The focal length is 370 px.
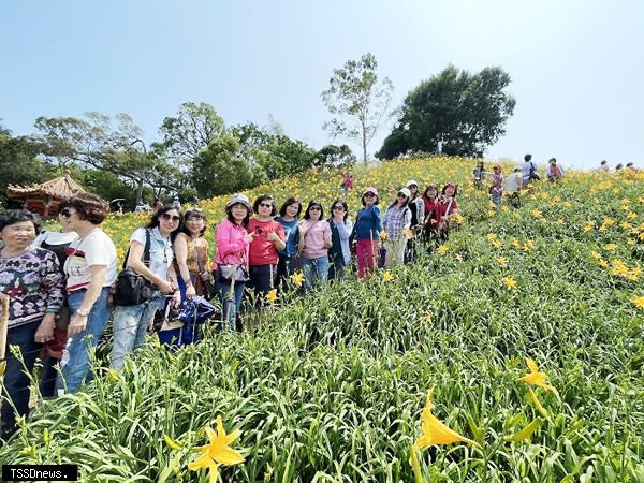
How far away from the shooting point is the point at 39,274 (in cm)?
245

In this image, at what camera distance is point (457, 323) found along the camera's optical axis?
137 inches

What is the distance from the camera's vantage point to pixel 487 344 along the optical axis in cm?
285

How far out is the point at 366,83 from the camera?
25.0m

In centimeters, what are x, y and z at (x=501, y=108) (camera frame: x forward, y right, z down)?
(3067, 1490, -1098)

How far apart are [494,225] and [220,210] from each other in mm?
8246

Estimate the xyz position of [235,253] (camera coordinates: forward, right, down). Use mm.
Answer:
(3613, -843, 120)

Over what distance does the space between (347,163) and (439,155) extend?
6.14 metres

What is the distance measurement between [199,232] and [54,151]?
33.4 m

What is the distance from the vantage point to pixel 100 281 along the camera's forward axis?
2.46 m

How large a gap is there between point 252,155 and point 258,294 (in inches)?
1125

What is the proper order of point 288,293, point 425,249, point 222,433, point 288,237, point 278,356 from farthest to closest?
point 425,249
point 288,237
point 288,293
point 278,356
point 222,433

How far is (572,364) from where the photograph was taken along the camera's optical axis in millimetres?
2488

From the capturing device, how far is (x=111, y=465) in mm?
1451

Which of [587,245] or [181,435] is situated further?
[587,245]

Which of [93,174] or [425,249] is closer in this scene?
[425,249]

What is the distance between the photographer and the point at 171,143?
34625 millimetres

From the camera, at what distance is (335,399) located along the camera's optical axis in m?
2.04

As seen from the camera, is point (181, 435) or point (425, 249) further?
point (425, 249)

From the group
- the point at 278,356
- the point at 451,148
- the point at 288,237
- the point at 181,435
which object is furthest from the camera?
the point at 451,148

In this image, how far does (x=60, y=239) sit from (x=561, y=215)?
27.0ft

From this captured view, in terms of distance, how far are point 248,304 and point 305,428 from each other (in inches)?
81.4

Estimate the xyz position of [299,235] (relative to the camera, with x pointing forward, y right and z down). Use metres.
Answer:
(4.46, -0.27, -0.07)
